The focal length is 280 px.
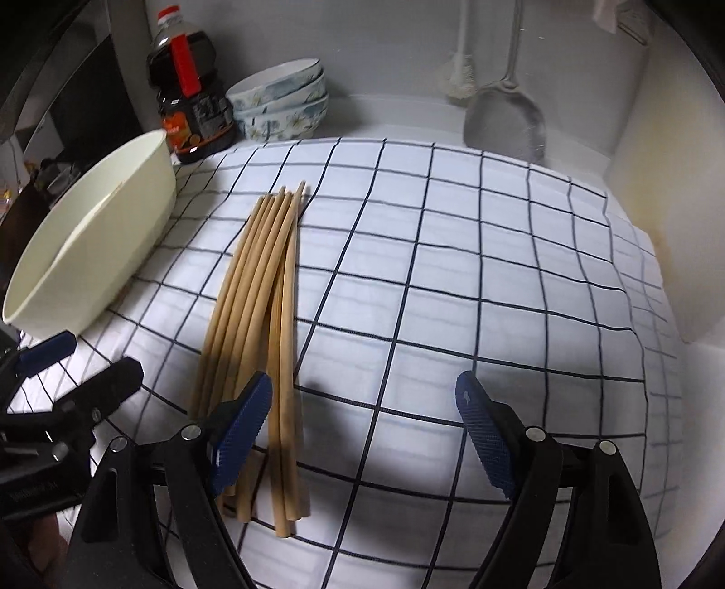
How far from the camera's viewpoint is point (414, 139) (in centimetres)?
29.4

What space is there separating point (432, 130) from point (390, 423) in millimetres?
350

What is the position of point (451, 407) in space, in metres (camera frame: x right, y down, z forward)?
(0.045, 0.051, 0.132)

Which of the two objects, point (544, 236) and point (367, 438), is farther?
point (544, 236)

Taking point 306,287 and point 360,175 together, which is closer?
point 306,287

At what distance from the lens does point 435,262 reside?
18.1 cm

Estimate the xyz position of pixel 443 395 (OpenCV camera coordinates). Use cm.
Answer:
(4.1, 4.5, 13.6)

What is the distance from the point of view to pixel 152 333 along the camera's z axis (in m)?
0.16

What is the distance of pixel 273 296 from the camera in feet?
0.57

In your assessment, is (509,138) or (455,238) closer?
(455,238)

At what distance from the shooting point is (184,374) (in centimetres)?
14.6

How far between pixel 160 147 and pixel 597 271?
15.80 inches

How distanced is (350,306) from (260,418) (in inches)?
3.46

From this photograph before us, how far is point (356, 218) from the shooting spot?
207 mm

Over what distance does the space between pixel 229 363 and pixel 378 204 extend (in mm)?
162

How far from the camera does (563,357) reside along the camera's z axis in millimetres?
138

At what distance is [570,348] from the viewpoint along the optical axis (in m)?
0.14
